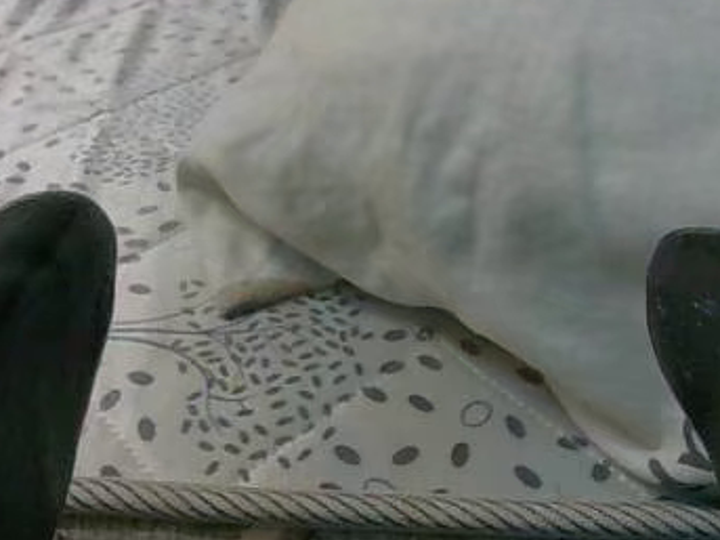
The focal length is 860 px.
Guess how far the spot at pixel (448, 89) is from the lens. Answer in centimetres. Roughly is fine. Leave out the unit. 24
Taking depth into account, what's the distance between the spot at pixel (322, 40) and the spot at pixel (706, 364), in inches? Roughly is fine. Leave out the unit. 8
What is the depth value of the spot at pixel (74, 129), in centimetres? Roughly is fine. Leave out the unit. 40
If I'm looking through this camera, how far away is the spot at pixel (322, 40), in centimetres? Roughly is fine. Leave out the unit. 27
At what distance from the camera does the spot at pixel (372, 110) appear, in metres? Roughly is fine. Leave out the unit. 0.26
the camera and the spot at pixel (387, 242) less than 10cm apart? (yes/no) no
